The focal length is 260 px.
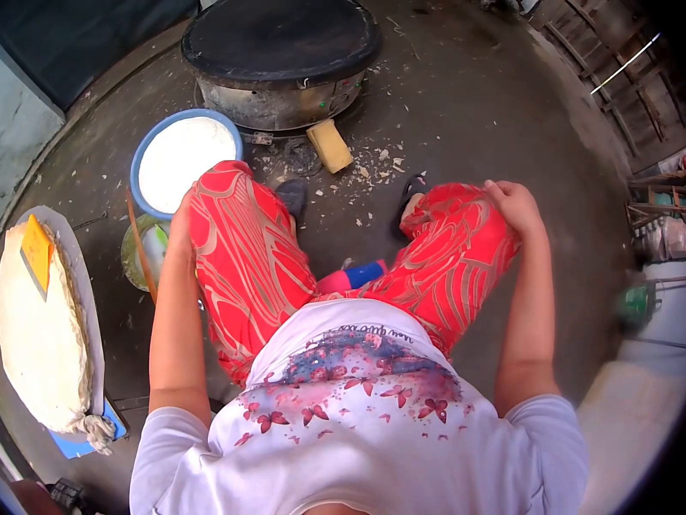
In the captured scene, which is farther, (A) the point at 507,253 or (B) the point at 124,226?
(B) the point at 124,226

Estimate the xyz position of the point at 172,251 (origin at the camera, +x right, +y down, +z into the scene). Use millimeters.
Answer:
(-235, -6, 312)

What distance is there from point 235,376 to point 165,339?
0.469 feet

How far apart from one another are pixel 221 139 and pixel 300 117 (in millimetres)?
242

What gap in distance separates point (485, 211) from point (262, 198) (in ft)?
1.123

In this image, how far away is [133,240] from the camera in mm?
600

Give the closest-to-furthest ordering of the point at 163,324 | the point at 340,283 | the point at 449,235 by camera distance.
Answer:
the point at 163,324 → the point at 449,235 → the point at 340,283

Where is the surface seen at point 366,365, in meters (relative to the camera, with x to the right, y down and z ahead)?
(0.026, 0.112, 0.258)

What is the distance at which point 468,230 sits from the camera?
395 mm

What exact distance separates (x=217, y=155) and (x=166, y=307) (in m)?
0.471

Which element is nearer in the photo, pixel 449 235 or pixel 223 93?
pixel 449 235

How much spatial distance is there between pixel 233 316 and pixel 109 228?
28.64 inches

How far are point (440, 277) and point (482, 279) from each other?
0.230ft

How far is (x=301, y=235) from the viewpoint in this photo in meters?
0.761

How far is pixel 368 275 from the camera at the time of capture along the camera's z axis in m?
0.584

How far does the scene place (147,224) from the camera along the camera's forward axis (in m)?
0.618

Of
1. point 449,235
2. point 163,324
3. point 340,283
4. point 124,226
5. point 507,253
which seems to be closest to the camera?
point 163,324

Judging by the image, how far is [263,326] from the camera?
0.354m

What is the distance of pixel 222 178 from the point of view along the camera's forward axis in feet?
0.985

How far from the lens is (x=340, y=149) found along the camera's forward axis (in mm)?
716

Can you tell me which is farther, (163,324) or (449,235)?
(449,235)

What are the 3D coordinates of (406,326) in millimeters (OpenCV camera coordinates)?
(90, 96, 354)

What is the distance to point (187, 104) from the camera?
2.388 feet
